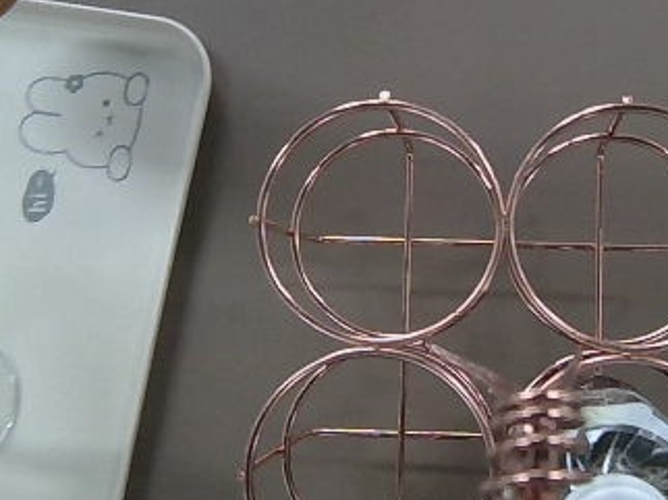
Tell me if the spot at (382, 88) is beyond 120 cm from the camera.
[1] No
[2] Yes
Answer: 1
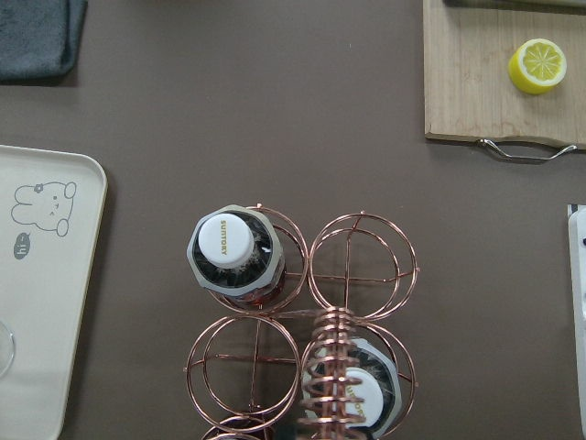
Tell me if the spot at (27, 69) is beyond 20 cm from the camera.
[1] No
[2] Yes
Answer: 2
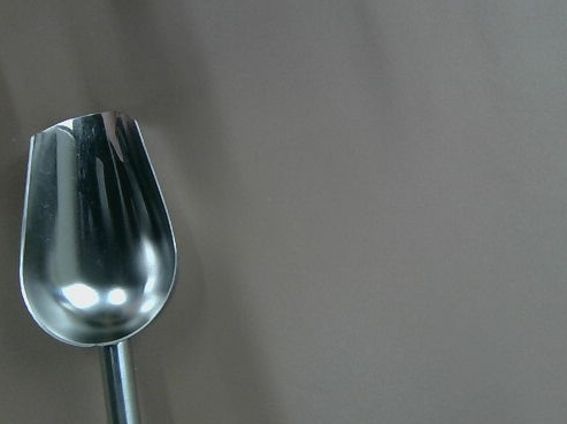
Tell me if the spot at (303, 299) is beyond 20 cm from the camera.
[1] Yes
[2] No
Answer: 1
